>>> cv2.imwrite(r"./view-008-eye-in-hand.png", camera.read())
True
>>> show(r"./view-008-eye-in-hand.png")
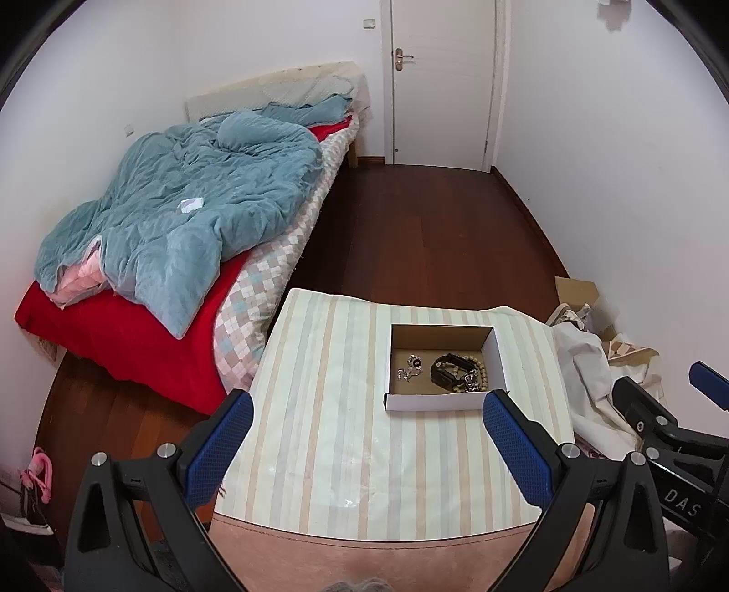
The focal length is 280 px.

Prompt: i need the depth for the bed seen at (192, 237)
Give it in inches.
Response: Roughly 18.9 inches.

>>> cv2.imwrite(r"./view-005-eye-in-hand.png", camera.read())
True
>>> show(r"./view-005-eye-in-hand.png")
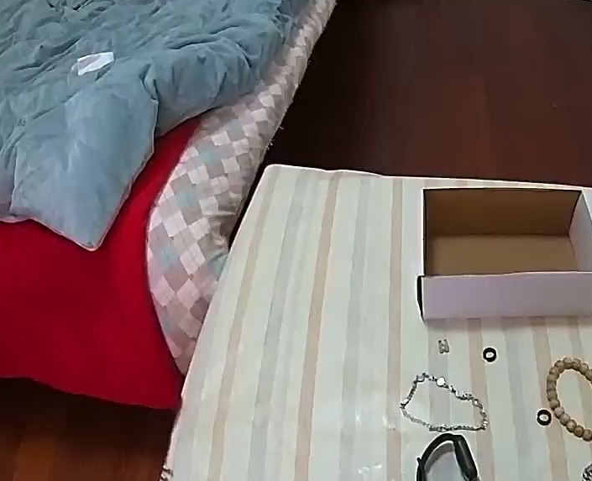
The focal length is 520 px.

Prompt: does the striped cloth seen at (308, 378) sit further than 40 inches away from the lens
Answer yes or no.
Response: No.

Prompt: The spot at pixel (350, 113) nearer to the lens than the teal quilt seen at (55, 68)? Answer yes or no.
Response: No.

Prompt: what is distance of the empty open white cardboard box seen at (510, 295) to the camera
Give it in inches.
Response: Roughly 18.0 inches.

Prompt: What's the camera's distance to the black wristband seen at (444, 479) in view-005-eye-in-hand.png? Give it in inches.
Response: Roughly 15.3 inches.

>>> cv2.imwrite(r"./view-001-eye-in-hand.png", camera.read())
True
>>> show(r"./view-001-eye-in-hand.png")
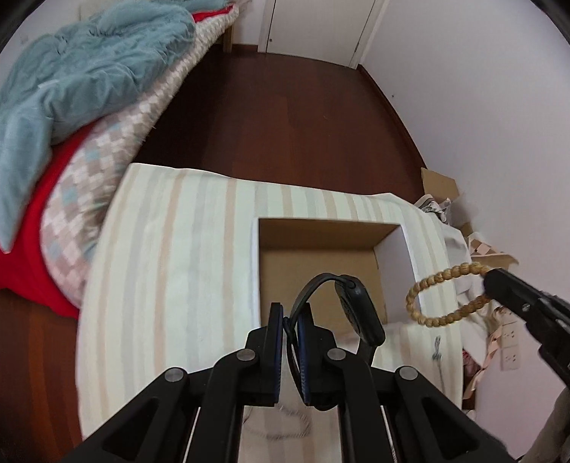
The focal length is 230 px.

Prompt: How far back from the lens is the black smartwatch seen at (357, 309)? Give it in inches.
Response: Roughly 4.1 inches.

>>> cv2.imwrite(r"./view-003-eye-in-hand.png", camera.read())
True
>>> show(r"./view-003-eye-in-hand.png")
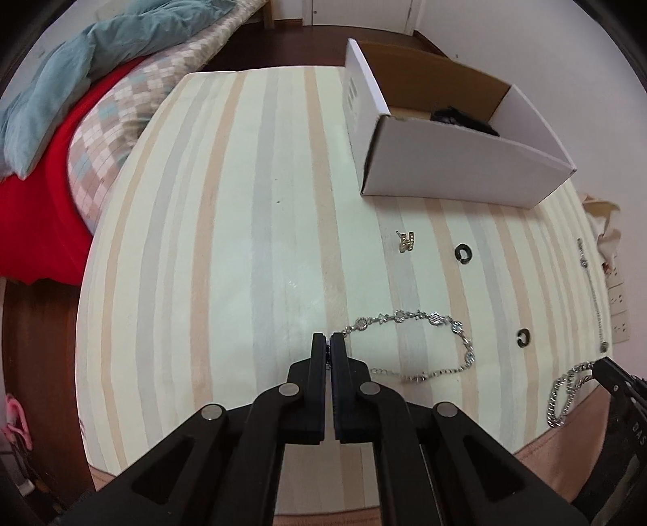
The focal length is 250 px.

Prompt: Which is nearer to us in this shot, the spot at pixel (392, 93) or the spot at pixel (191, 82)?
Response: The spot at pixel (392, 93).

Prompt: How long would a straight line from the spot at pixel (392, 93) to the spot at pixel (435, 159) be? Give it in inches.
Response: Roughly 4.7 inches.

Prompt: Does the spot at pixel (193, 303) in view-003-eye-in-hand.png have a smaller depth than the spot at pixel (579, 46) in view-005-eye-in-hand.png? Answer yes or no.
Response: Yes.

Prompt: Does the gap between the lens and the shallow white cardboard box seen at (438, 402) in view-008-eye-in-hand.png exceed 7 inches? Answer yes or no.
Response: Yes.

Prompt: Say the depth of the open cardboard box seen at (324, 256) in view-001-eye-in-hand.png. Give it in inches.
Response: Roughly 11.9 inches.

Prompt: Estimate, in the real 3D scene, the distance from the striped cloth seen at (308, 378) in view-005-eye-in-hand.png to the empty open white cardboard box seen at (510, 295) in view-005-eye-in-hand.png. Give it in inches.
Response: Roughly 8.4 inches.

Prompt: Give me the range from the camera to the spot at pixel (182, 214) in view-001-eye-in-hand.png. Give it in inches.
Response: Roughly 11.7 inches.

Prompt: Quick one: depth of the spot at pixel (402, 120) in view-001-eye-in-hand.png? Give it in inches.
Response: Roughly 50.5 inches.

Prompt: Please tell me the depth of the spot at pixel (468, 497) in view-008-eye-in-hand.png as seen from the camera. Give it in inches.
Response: Roughly 12.6 inches.

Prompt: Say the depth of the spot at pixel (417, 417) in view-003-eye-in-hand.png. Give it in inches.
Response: Roughly 2.7 inches.

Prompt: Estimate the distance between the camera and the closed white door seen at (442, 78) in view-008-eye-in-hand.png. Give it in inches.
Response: Roughly 61.1 inches.

